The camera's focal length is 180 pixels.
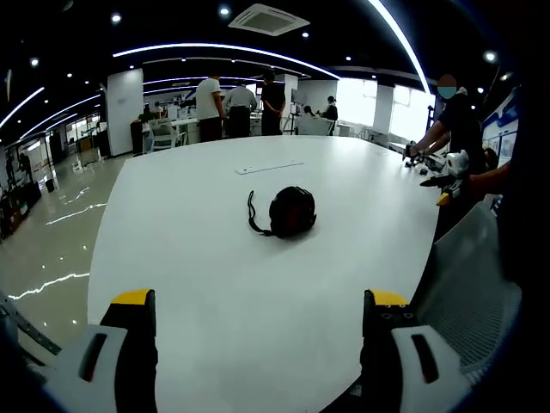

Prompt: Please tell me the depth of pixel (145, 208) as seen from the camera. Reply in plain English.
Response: 15.2 inches from the camera.

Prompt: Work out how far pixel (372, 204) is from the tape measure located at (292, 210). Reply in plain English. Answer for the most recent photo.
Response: Straight line: 12.4 inches.

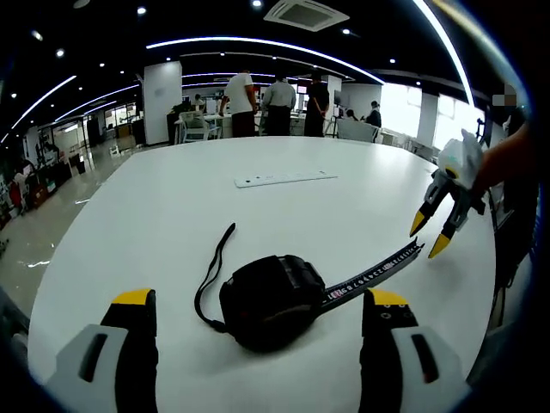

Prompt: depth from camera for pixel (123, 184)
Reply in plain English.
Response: 16.3 inches or so.

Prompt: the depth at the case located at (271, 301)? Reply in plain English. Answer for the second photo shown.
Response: 4.2 inches from the camera.

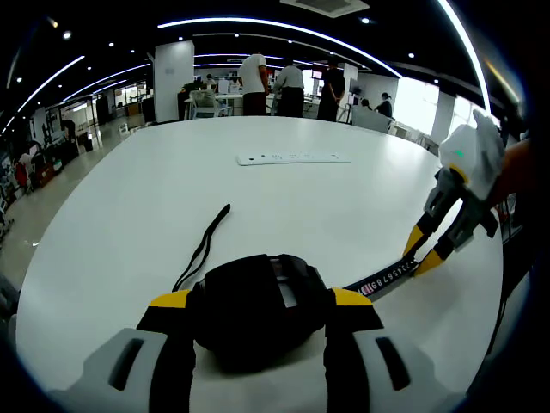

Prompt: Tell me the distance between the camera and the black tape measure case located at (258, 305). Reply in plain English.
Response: Estimated at 2.9 inches.

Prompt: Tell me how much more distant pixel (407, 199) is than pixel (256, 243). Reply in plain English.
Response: Just about 4.8 inches.

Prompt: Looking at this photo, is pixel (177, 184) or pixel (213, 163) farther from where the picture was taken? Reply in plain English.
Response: Pixel (213, 163) lies farther out.

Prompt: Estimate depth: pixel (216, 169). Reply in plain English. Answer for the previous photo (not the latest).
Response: The depth is 19.8 inches.

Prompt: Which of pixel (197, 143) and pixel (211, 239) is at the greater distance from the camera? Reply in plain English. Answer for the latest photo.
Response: Pixel (197, 143) is further.

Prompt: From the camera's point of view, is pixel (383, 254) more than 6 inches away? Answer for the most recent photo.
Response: yes

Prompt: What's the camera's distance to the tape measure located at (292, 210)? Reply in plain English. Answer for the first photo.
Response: 12.1 inches, roughly.

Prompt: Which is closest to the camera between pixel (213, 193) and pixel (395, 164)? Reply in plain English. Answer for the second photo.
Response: Pixel (213, 193) is closest.

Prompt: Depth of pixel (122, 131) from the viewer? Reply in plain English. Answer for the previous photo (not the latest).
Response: 153.2 inches or so.

